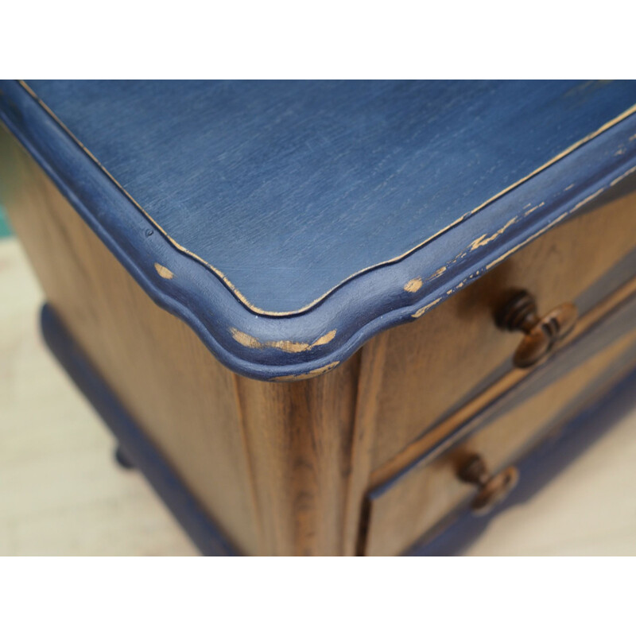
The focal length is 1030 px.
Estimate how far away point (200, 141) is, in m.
0.499
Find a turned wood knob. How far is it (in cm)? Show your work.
Position in the image: (535, 327)
Edge pixels: (499, 326), (574, 324)
Span in the image = √((574 − 499)² + (326 − 324)²) = 75 px
Physical span ≈ 4.0 cm
Depth = focal length × physical span / span in the image = 1030 × 4.0 / 75 = 54.9 cm
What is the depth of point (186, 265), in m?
0.453
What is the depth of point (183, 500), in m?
0.761
